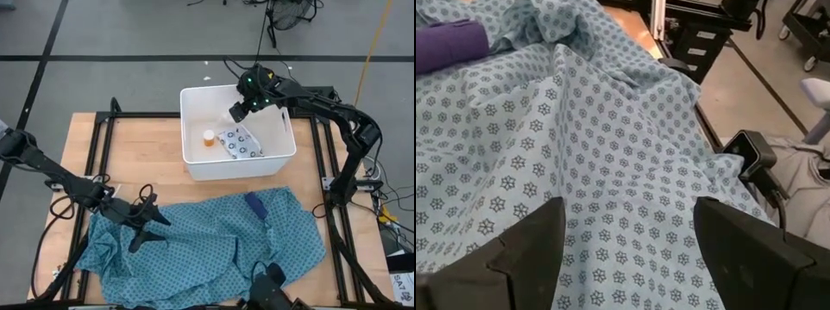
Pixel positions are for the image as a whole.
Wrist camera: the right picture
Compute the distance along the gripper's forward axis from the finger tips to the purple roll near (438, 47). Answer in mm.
269 mm ahead.
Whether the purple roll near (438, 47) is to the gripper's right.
no
